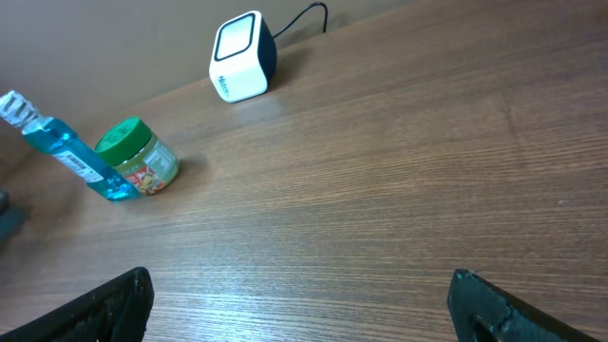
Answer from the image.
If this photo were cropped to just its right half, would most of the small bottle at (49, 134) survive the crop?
no
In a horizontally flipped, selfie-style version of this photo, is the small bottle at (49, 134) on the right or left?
right
